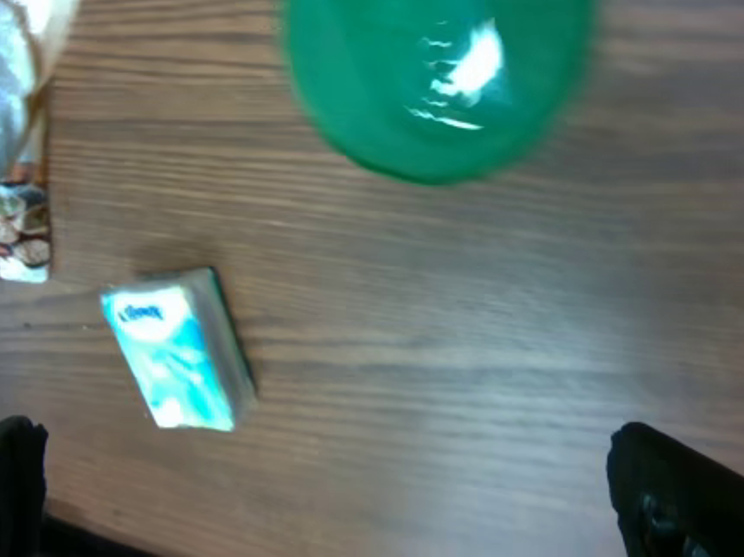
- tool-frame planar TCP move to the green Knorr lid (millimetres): 19 right and 65 up
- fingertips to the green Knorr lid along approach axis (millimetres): 47
